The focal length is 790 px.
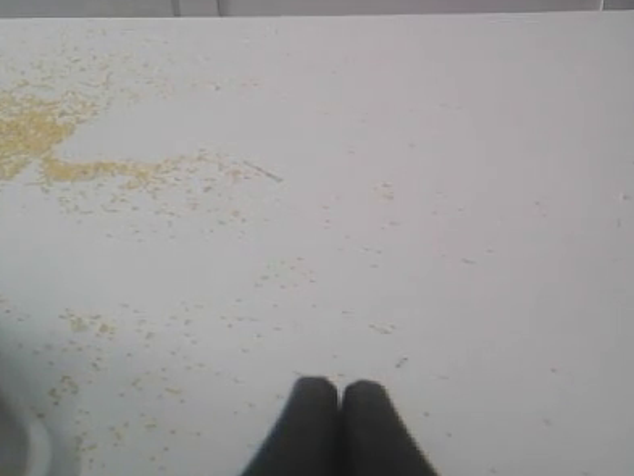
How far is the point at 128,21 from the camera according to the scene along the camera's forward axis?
2.321 ft

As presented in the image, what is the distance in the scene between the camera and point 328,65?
61.2cm

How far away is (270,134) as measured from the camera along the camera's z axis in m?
0.53

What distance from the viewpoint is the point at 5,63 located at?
25.48 inches

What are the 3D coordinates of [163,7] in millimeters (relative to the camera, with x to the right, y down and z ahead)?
(-166, -250, 866)

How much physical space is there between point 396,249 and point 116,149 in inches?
8.35

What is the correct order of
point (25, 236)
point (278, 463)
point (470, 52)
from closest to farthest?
point (278, 463), point (25, 236), point (470, 52)

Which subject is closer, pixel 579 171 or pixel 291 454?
pixel 291 454

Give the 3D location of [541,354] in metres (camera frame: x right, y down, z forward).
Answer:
(0.100, 0.052, 0.353)

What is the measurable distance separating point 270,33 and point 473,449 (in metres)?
0.45

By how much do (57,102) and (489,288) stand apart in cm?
35.8

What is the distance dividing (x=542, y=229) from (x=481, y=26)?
28.7 centimetres

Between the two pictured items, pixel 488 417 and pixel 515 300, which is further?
pixel 515 300

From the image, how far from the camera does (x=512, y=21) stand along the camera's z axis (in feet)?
2.16

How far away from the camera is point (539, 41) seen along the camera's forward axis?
62.6 cm

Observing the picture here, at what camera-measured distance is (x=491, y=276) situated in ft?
1.30

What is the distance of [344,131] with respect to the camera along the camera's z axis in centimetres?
52.7

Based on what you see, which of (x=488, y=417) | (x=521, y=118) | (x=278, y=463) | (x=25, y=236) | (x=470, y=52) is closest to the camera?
(x=278, y=463)

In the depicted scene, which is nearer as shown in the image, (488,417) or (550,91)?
(488,417)

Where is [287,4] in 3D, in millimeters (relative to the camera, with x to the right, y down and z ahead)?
(-31, -254, 860)

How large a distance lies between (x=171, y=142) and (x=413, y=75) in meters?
0.19

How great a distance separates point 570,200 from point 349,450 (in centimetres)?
38.2

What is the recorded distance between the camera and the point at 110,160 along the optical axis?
0.51m
